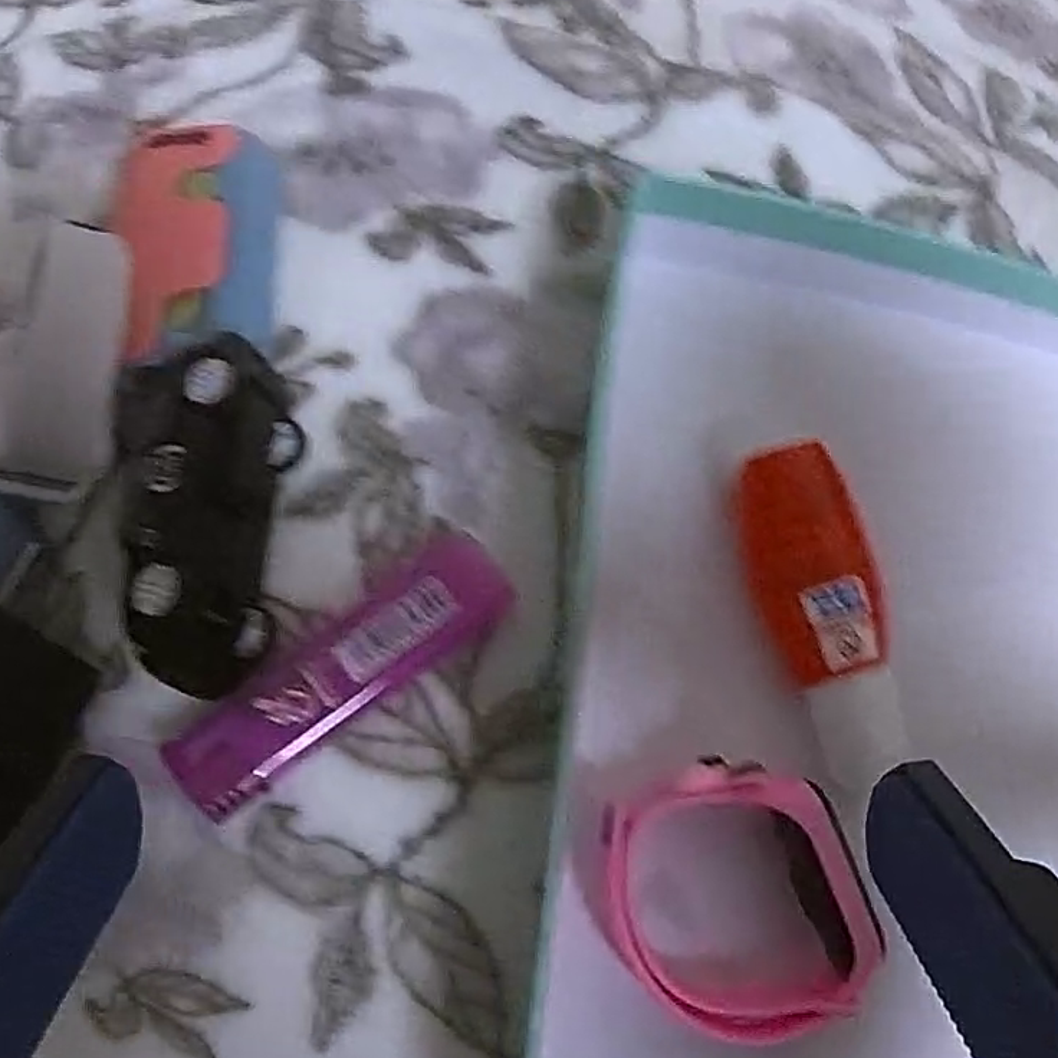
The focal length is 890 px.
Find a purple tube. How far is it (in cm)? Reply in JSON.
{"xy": [342, 680], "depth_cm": 17.1}
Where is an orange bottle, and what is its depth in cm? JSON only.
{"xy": [817, 594], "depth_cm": 17.4}
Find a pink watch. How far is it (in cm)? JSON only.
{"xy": [748, 907], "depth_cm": 16.8}
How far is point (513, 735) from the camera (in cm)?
18.1
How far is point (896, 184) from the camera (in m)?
0.24
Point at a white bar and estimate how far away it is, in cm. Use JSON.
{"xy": [56, 362], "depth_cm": 15.4}
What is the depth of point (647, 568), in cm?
19.3
